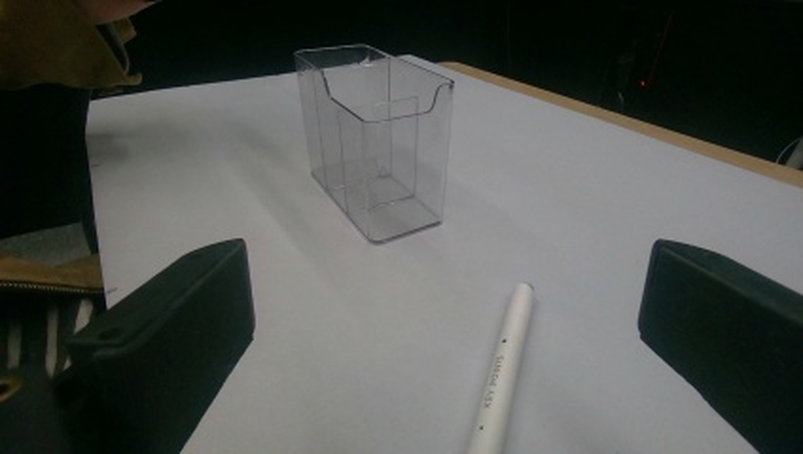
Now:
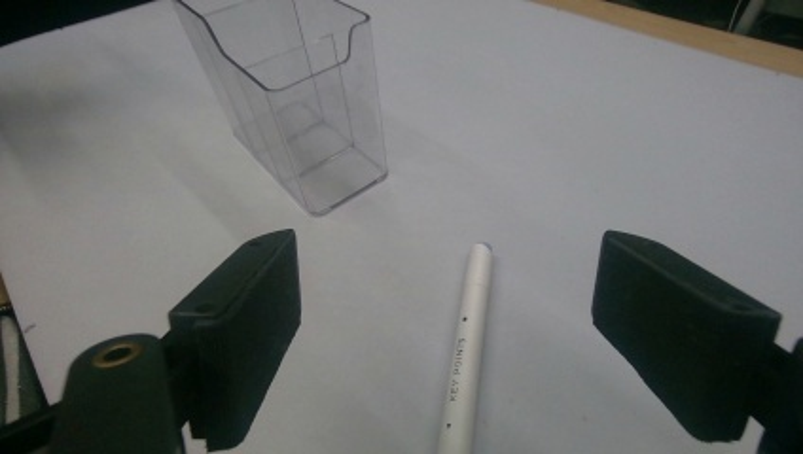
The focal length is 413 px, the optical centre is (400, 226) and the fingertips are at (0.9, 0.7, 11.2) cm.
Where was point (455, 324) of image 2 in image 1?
[494, 347]
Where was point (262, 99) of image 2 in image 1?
[356, 129]
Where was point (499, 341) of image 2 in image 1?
[535, 370]
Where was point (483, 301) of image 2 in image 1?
[523, 330]
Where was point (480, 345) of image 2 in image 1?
[517, 365]
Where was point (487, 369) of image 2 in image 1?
[522, 393]
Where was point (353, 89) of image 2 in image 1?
[427, 139]
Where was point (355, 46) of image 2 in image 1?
[438, 102]
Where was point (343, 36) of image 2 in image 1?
[429, 94]
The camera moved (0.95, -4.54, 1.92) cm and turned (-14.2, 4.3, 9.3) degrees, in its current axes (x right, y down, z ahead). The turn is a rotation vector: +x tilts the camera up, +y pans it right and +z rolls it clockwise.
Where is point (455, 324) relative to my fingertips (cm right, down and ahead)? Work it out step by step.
Match in image 1: (494, 347)
Lens distortion: small
Without the rotation = (494, 347) rotated by (14.2, -4.3, -9.3) degrees = (468, 227)
Parallax in y = 227 - 324 = -97 px
Pixels from centre = 227 - 226 = 1 px
Depth = (focal length * move down - pixels from centre * move ahead) / parallax = (413 * (-4.54) - 1 * 1.92) / (-97) = (-1875.02 - 1.92) / (-97) = -1876.94 / (-97) = 19.3 cm
Right of the camera = (x - centre x) * depth / focal length = (455 - 400) * 19.3 / 413 = 2.6 cm
Down from the camera = (y - centre y) * depth / focal length = (324 - 226) * 19.3 / 413 = 4.6 cm
From the fingertips = (right, down, depth) - fingertips = (2.6, 4.6, 19.3) - (0.9, 0.7, 11.2) = (1.7, 3.9, 8.1) cm
Between the fingers? no
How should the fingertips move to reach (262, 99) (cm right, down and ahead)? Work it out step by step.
Match in image 1: (356, 129)
Lens distortion: small
Without the rotation = (356, 129) rotated by (14.2, -4.3, -9.3) degrees = (293, 22)
Parallax in y = 22 - 99 = -77 px
Pixels from centre = 22 - 226 = -204 px
Depth = (focal length * move down - pixels from centre * move ahead) / parallax = (413 * (-4.54) - (-204) * 1.92) / (-77) = (-1875.02 - (-391.68)) / (-77) = -1483.34 / (-77) = 19.3 cm
Right of the camera = (x - centre x) * depth / focal length = (262 - 400) * 19.3 / 413 = -6.4 cm
Down from the camera = (y - centre y) * depth / focal length = (99 - 226) * 19.3 / 413 = -5.9 cm
From the fingertips = (right, down, depth) - fingertips = (-6.4, -5.9, 19.3) - (0.9, 0.7, 11.2) = (-7.3, -6.6, 8.1) cm
Between the fingers? no
